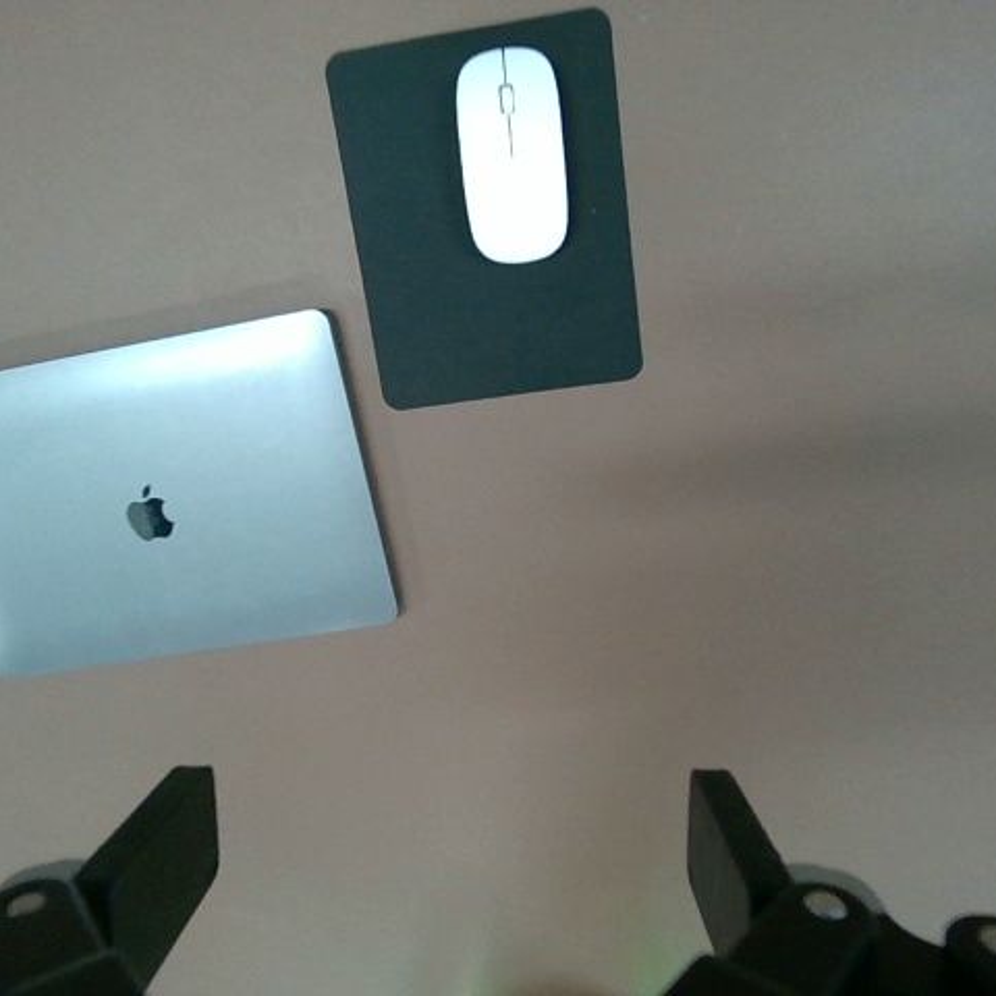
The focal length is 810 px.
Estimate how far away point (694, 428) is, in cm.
50.9
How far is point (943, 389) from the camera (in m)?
0.494
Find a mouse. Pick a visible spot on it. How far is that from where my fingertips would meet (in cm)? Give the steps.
Where the fingertips would meet: at (452, 810), depth ≈ 16.4 cm
Mouse: at (507, 94), depth ≈ 44.0 cm
Ahead = object depth − fingertip depth = 44.0 − 16.4 = 27.6 cm
Right of the fingertips ≈ 1.3 cm
Down from the fingertips ≈ -28.9 cm
Distance = √(ahead² + right² + down²) = √(27.6² + 1.3² + (-28.9)²) = 40.0 cm
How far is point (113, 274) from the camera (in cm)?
49.7
